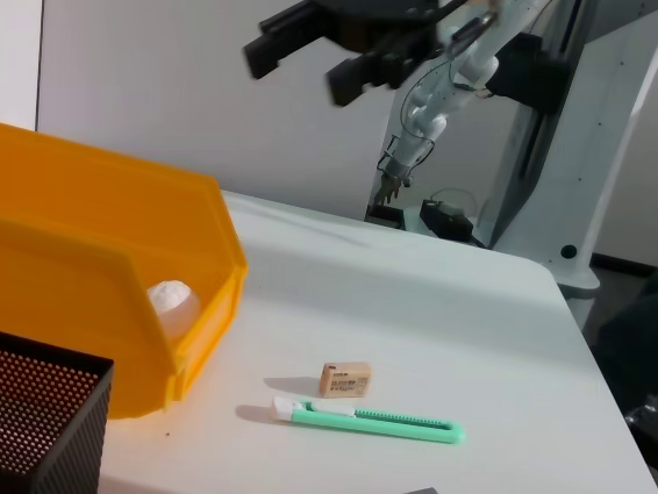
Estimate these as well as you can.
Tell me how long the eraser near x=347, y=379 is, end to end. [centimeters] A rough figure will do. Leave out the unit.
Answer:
3
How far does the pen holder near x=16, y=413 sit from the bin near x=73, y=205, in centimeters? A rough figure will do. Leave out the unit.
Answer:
22
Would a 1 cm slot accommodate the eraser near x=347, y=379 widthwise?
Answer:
No
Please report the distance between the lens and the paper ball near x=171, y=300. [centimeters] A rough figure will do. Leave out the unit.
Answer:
47
